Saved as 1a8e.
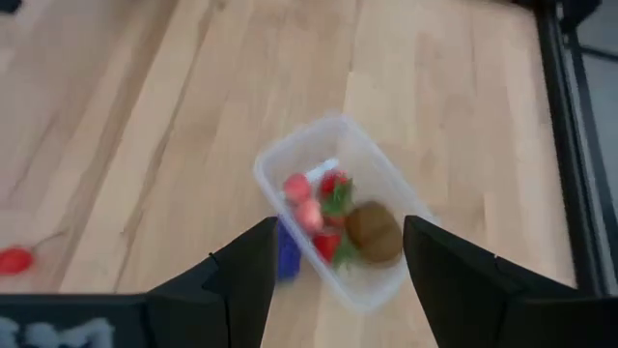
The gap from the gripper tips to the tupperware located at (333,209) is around 0.203 meters.
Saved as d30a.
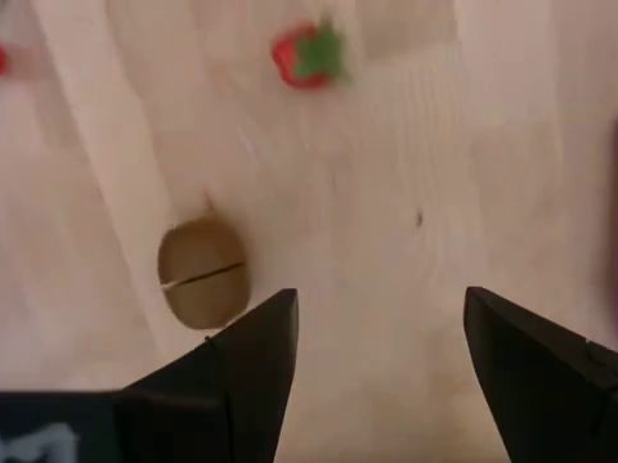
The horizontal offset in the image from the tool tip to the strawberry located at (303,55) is 0.029 meters to the left.
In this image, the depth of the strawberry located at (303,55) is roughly 0.206 meters.
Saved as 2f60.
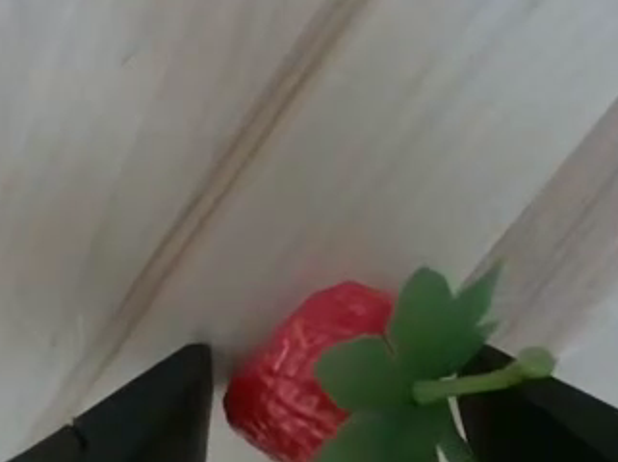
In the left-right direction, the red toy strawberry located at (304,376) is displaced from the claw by 0.006 meters to the left.
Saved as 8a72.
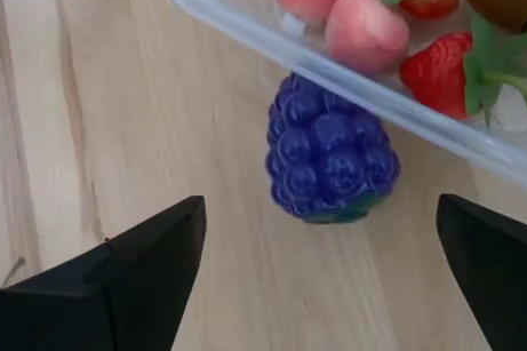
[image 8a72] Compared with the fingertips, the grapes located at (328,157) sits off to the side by 0.004 meters to the right.
